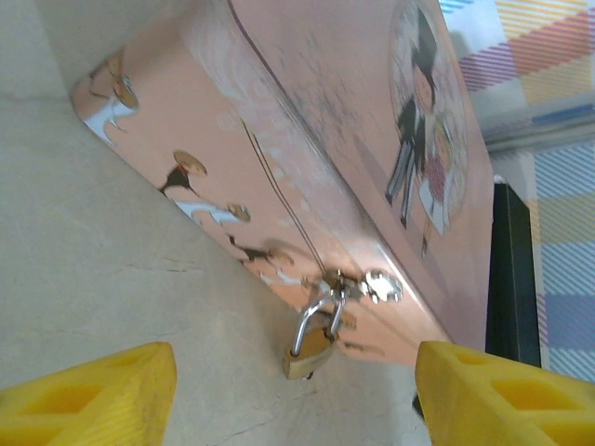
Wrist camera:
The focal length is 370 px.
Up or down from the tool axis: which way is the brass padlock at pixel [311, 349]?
Down.
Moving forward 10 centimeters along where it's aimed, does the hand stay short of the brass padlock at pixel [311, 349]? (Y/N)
N.
